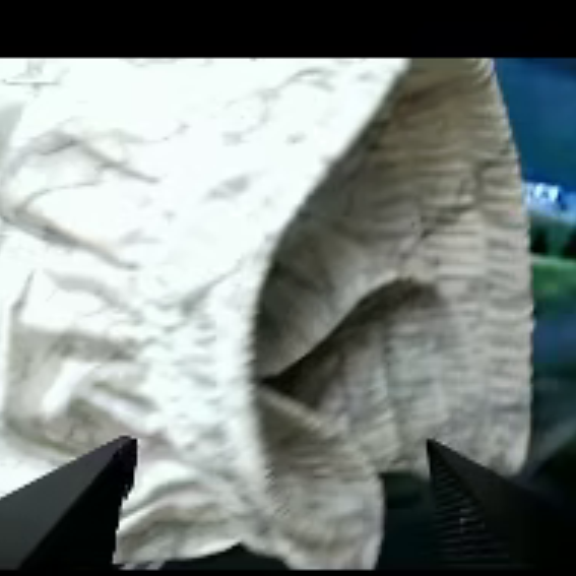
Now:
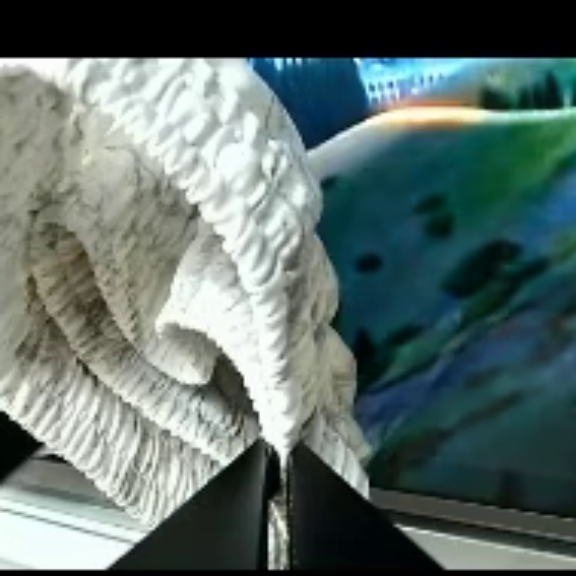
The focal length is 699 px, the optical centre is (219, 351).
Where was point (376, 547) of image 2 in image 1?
on the gripper
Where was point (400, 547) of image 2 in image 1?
on the gripper
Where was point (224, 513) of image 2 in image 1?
on the gripper
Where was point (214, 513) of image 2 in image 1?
on the gripper
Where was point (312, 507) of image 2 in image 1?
on the gripper
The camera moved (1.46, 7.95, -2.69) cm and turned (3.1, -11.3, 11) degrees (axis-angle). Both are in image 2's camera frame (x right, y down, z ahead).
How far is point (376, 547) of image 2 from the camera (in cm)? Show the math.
Match in image 1: it moves with the camera, so can't triangulate
Estimated depth ≈ 11.0 cm
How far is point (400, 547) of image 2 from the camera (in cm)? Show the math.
Match in image 1: it moves with the camera, so can't triangulate
Estimated depth ≈ 10.9 cm
